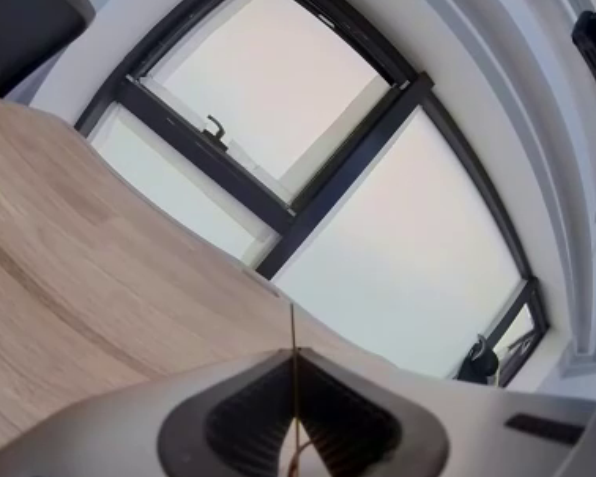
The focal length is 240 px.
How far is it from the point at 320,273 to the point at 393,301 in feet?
1.446

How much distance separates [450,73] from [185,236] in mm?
1101

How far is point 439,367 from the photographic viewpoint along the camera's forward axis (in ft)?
4.575

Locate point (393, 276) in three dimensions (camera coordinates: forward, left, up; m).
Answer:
(1.120, -0.468, -0.186)

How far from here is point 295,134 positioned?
0.879 metres

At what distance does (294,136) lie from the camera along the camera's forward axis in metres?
0.879

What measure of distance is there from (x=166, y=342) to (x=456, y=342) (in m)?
1.779

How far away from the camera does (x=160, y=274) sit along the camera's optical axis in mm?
291

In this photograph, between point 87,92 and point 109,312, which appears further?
point 87,92

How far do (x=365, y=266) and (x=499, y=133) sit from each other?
84.2cm

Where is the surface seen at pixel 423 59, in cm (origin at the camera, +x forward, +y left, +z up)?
(77.9, -52.1, 73.7)

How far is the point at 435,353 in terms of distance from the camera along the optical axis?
1344mm

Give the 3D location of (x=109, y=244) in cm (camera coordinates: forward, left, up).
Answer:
(25.0, 23.6, -0.8)

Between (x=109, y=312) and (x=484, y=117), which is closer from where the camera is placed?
(x=109, y=312)

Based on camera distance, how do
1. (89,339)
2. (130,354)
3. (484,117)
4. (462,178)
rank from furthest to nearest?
(462,178) > (484,117) > (130,354) > (89,339)

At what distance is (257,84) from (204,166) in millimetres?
377

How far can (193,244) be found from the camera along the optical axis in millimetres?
465

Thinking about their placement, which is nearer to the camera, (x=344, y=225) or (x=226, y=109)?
(x=226, y=109)

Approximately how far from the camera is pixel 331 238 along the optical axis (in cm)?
100.8

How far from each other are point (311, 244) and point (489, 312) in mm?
1447

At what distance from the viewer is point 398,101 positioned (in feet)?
2.762

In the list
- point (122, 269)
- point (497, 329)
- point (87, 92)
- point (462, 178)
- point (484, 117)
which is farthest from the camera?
point (497, 329)

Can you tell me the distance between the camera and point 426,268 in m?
1.158
